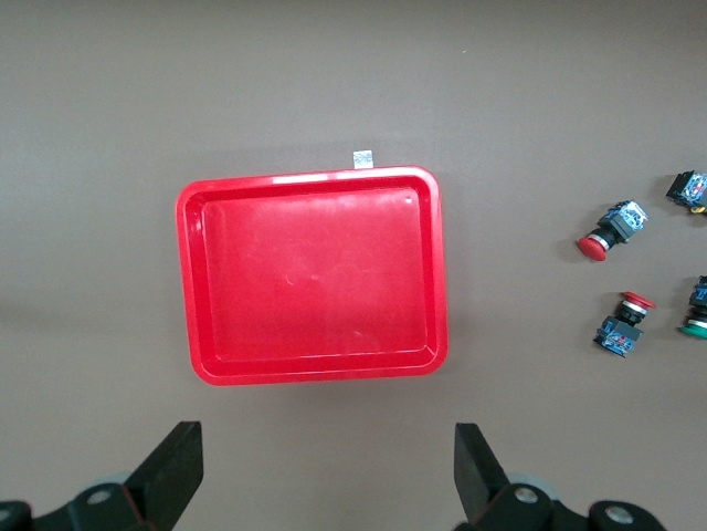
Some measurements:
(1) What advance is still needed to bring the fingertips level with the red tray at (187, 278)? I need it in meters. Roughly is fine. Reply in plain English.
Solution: The along-axis distance from the fingertips to the red tray at (187, 278) works out to 0.38 m.
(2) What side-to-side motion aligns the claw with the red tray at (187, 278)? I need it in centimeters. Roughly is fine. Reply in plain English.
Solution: The left/right gap between the gripper fingers and the red tray at (187, 278) measures 21 cm left.
